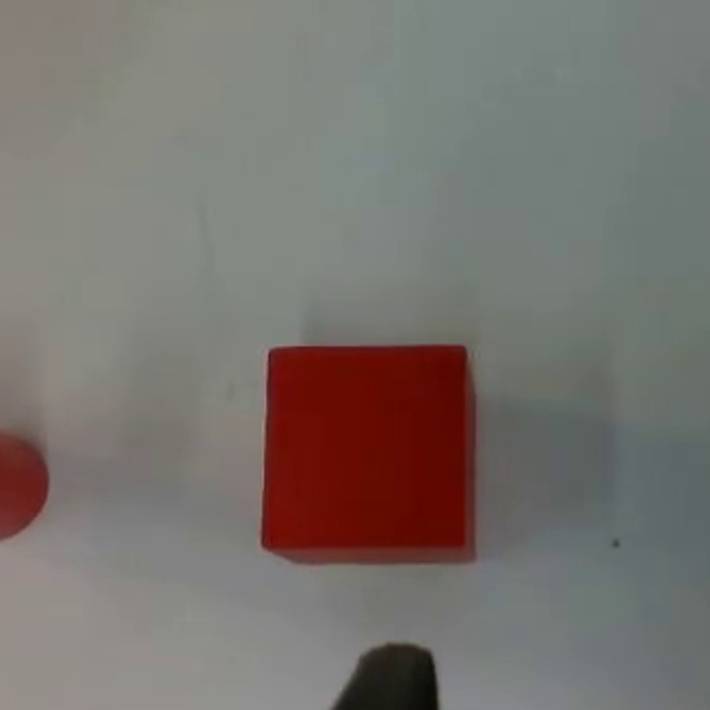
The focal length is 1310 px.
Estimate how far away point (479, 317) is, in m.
0.36
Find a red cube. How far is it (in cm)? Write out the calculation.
Location: (364, 451)
Edge pixels: (265, 453), (475, 453)
Span in the image = 475 - 265 = 210 px
Physical span ~ 4.9 cm
Distance from the camera = focal length * physical span / span in the image = 1310 * 4.9 / 210 = 30.6 cm
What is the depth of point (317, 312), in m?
0.36
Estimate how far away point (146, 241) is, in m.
0.37
